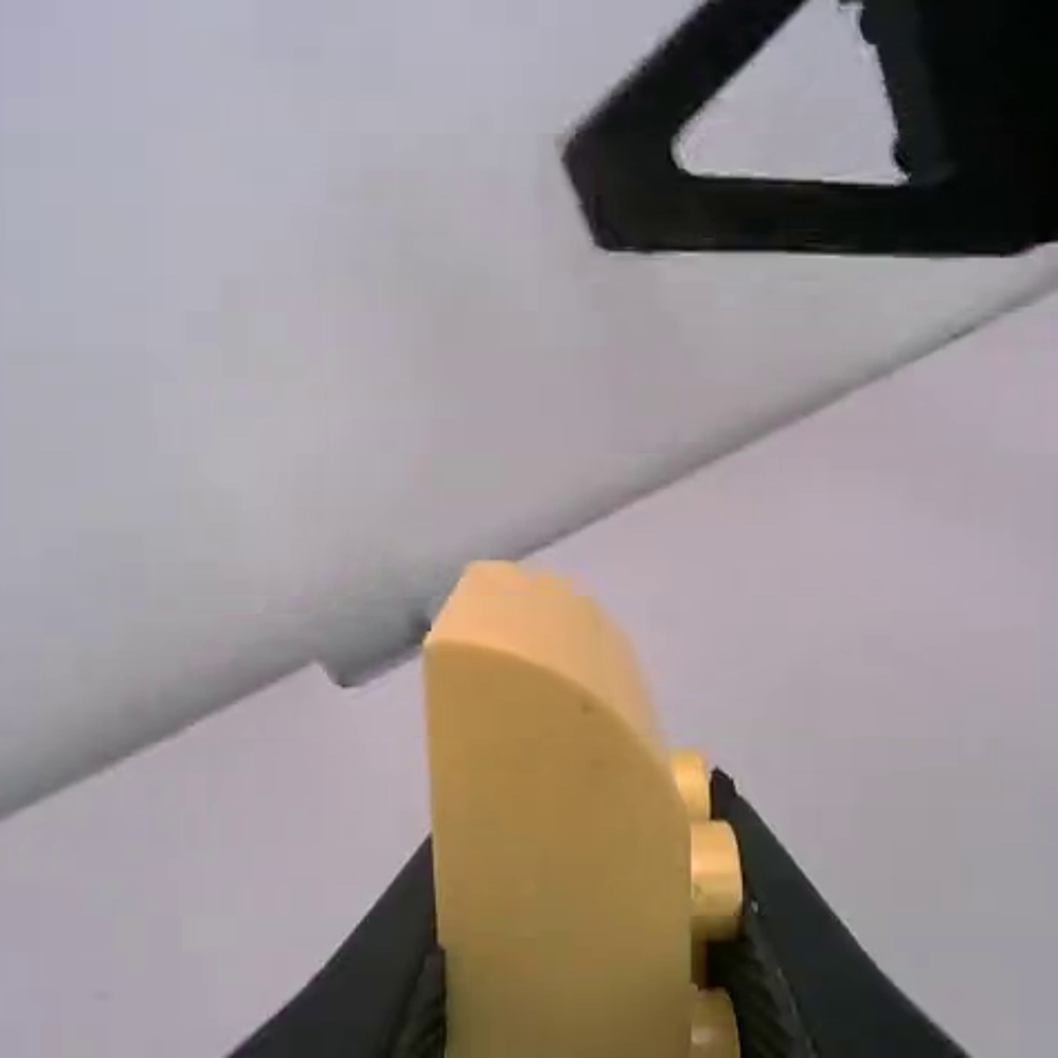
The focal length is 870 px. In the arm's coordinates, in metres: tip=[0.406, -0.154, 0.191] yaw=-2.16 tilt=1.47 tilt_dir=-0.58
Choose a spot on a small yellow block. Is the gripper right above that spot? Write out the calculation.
Small yellow block: at (541, 816)
Where the gripper would land: (596, 847)
Gap right in the picture ≈ -0.002 m
Gap up in the picture ≈ -0.018 m (as if seen from straight overhead; perspective puts the point's pixel above the landing spot)
Picture right, in the arm's axes = (cos(yaw), sin(yaw)) = (cos(-2.16), sin(-2.16)) = (-0.556, -0.831)
Picture up, in the arm's axes = (-sin(yaw), cos(yaw)) = (0.831, -0.556)
Move = gap right * picture right + gap up * picture up = -0.002 * (-0.556, -0.831) + (-0.018) * (0.831, -0.556) = (-0.014, 0.012) m
New position = tip + move = (0.406, -0.154) + (-0.014, 0.012) = (0.392, -0.142) m
Distance to move = sqrt((-0.014)^2 + 0.012^2) = 0.018 m
Lined up (within 0.02 m)? 0.018 < 0.02, so yes
